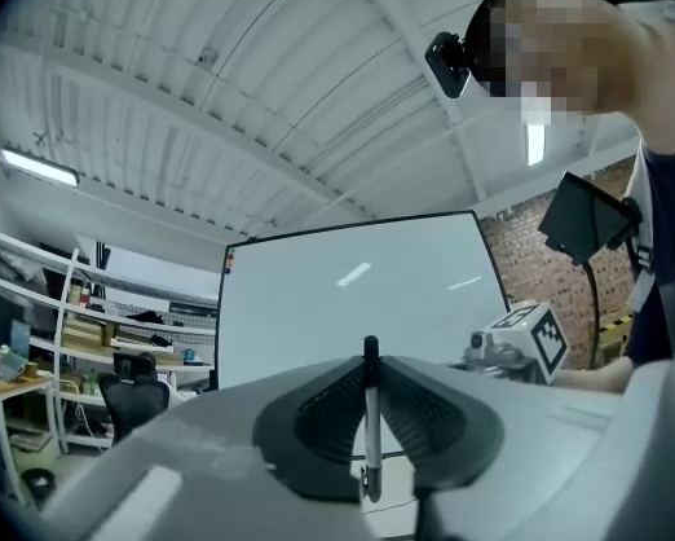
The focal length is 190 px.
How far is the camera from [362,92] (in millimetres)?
1135

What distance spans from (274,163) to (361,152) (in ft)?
2.689

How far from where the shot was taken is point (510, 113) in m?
1.016

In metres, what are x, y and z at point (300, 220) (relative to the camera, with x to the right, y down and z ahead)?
(-0.516, -0.680, 2.636)

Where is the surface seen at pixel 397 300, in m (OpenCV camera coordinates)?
(0.212, 0.111, 0.668)

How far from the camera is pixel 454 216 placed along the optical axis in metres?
0.726

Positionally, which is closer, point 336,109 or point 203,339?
point 336,109

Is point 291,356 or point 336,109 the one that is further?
point 336,109

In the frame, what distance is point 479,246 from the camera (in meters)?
0.662

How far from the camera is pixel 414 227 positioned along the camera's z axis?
74.8 cm

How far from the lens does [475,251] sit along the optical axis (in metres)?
0.660

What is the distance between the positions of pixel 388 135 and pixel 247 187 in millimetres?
1570

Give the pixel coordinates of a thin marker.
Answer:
[371, 427]

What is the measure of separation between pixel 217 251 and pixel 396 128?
3087 mm

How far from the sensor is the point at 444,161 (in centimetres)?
171.0

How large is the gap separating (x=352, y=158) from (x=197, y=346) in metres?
3.717

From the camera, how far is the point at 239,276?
840 mm

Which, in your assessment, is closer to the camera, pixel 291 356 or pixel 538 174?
pixel 291 356
